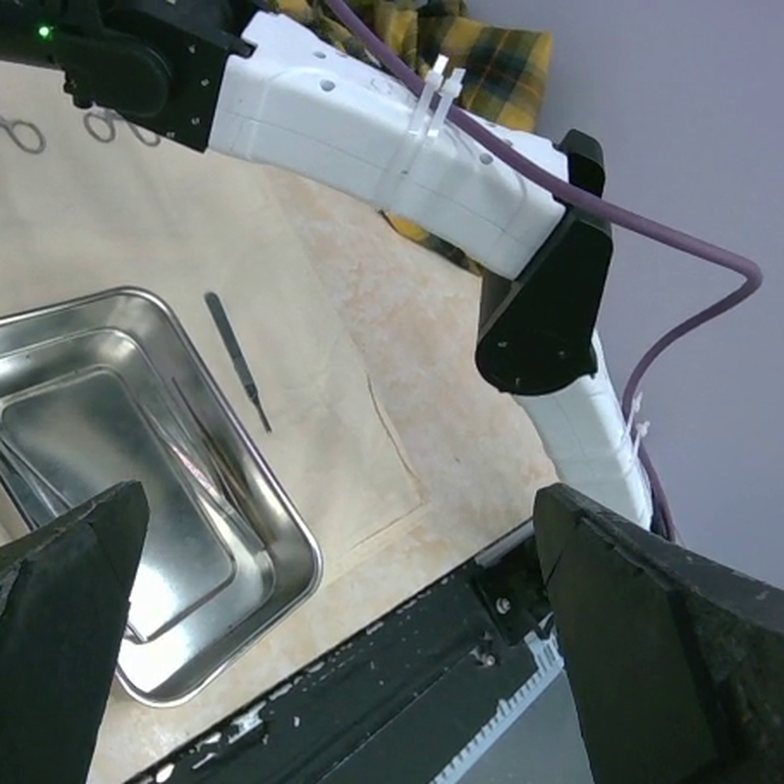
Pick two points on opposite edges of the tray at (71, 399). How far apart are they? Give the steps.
Actual size: about 24.6 cm
Edge pixels: (23, 313), (237, 656)
Apparent size = sqrt((237 - 23)^2 + (656 - 313)^2) = 404 px
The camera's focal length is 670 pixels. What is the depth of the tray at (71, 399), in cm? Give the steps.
Depth = focal length * actual size / apparent size = 670 * 24.6 / 404 = 40.8 cm
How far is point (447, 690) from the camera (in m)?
0.53
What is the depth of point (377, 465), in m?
0.58
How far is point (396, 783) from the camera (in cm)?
46.4
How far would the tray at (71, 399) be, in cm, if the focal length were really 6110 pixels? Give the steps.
Depth = focal length * actual size / apparent size = 6110 * 24.6 / 404 = 372.0 cm
